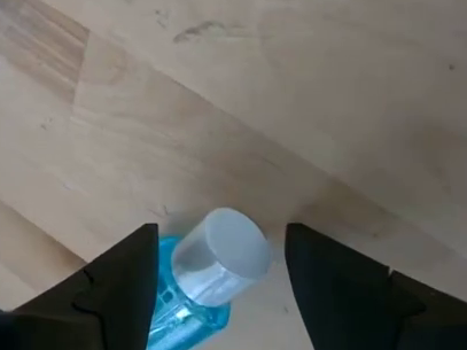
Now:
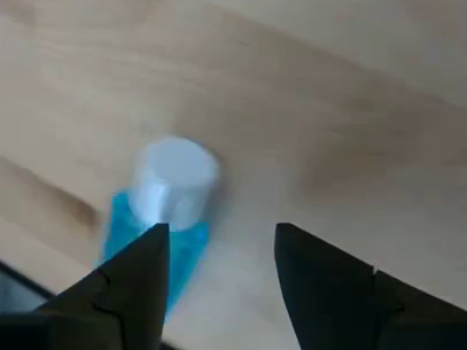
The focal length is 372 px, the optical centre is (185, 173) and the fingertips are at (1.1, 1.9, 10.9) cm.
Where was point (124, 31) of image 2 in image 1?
[157, 127]
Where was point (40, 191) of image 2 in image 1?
[42, 243]
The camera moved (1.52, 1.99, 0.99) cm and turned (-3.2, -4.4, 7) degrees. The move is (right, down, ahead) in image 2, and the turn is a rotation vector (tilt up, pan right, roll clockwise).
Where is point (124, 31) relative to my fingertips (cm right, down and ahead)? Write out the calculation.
In image 1: (157, 127)
Lens distortion: small
Without the rotation = (157, 127) rotated by (3.2, 4.4, -7) degrees = (179, 108)
Shift in y = 108 - 31 = 77 px
Pixels from centre = 108 - 173 = -65 px
Depth = (focal length × move down - pixels from centre × move ahead) / shift = (372 × 1.99 - (-65) × 0.99) / 77 = (740.28 - (-64.35)) / 77 = 804.63 / 77 = 10.4 cm
Right of the camera = (x - centre x) × depth / focal length = (124 - 185) × 10.4 / 372 = -1.7 cm
Down from the camera = (y - centre y) × depth / focal length = (31 - 173) × 10.4 / 372 = -4.0 cm
From the fingertips = (right, down, depth) - fingertips = (-1.7, -4.0, 10.4) - (1.1, 1.9, 10.9) = (-2.8, -5.9, -0.5) cm
Is that point where the fingertips would close? no
